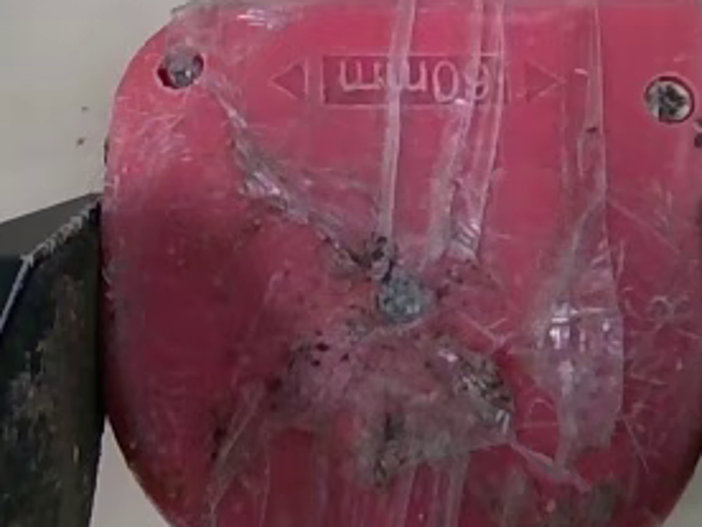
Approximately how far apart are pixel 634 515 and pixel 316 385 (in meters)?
0.029

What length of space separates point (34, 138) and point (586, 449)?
0.063 metres

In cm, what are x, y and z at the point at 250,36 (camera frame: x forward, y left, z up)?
(9.2, 1.0, 2.1)

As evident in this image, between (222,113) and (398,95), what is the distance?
0.053 ft

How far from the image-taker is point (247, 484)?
8.6 cm

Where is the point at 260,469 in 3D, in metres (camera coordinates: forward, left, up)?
(0.086, 0.008, -0.017)

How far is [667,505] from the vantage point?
0.088 metres

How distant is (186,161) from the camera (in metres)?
0.091

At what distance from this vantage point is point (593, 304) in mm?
88

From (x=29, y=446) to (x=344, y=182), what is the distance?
3.4 cm

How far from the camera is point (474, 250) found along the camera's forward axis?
0.088 meters

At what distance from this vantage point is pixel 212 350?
88 mm

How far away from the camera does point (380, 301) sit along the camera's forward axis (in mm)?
87

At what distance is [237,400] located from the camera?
8.7cm

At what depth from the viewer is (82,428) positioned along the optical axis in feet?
0.290

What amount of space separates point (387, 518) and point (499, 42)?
0.143 feet

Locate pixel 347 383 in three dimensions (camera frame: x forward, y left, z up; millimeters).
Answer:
(86, 1, -10)
